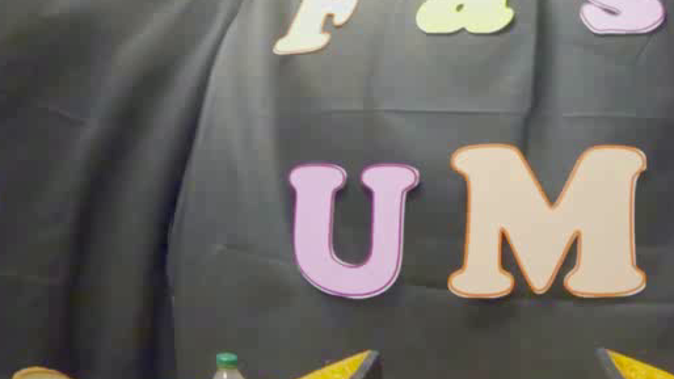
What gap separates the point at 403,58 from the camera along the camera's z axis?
3.030ft

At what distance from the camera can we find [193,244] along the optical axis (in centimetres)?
104.9

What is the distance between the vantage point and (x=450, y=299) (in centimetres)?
73.3

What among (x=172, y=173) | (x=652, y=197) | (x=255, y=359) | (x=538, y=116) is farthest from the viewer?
(x=172, y=173)

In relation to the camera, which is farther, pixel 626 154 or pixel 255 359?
pixel 255 359

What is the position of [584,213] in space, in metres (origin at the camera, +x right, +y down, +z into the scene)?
(0.417, 0.048, 0.644)

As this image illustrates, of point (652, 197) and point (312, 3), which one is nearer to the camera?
point (652, 197)

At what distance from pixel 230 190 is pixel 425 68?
558mm

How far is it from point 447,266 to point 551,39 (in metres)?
0.587

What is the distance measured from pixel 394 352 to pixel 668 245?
55.7 cm

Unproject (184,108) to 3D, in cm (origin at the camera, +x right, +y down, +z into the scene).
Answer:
(-43.8, -24.2, 111.9)

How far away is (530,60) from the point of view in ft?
2.560

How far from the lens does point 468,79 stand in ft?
2.728

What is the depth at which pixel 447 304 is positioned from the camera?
2.406 feet

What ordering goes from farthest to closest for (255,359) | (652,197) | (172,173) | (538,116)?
(172,173) → (255,359) → (538,116) → (652,197)

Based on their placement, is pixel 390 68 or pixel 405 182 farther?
pixel 390 68

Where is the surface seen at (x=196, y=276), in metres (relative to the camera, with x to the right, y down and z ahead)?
(-0.370, 0.236, 1.025)

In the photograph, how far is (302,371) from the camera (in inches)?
33.81

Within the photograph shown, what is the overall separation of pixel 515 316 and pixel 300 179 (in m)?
0.545

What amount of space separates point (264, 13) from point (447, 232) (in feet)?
3.008

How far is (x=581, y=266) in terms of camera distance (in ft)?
2.053

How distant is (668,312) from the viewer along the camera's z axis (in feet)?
1.747

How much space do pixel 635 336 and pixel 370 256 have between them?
518 millimetres
